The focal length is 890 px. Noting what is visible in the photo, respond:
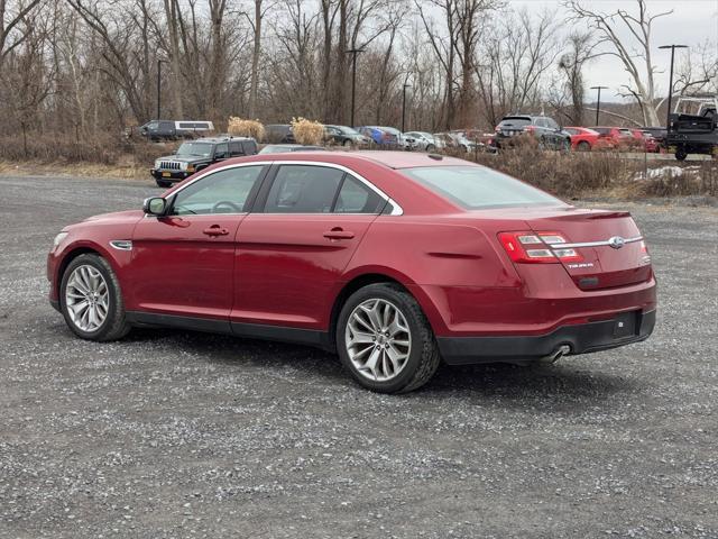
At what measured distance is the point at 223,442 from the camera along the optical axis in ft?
14.9

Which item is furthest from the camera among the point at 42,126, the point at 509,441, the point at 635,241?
the point at 42,126

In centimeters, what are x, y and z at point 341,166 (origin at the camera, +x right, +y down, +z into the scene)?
(-12, -68, 589)

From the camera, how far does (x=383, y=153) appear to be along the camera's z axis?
247 inches

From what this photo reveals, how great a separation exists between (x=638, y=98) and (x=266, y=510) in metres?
70.2

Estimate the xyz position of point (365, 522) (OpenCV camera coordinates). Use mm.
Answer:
(25, 1017, 3566)

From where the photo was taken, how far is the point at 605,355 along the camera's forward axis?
669cm

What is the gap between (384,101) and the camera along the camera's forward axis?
254ft

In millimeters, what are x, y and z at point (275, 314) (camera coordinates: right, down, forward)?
(-556, 302, 5898)

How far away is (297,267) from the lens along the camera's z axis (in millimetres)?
5758

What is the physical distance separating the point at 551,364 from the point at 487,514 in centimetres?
294

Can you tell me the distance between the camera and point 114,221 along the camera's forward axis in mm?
6918

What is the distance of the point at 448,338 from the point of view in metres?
5.15

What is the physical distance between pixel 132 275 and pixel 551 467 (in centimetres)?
371

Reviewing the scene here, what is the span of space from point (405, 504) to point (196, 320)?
9.73 feet

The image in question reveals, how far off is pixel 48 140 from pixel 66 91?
19165mm

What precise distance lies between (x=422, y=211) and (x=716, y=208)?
703 inches

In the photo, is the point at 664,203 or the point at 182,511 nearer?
the point at 182,511

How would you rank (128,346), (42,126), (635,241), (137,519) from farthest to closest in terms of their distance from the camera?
(42,126), (128,346), (635,241), (137,519)

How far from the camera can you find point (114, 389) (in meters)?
5.55

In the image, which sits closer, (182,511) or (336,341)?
(182,511)

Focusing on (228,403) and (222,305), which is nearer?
(228,403)

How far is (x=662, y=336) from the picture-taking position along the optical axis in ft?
24.5
